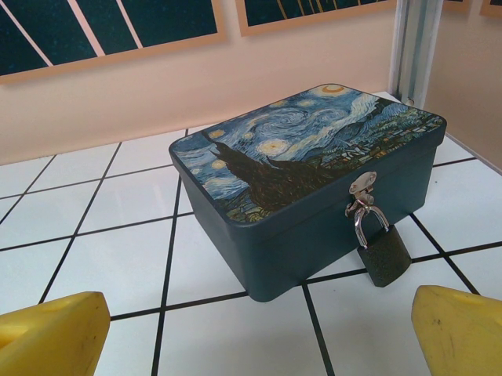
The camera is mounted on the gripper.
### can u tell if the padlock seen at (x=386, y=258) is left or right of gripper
right

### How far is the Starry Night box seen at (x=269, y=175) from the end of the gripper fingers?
11.0 centimetres

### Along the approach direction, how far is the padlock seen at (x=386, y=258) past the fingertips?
8.7 centimetres

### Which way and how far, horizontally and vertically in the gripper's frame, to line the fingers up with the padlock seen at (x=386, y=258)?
right by 8.3 centimetres; down by 5.2 centimetres

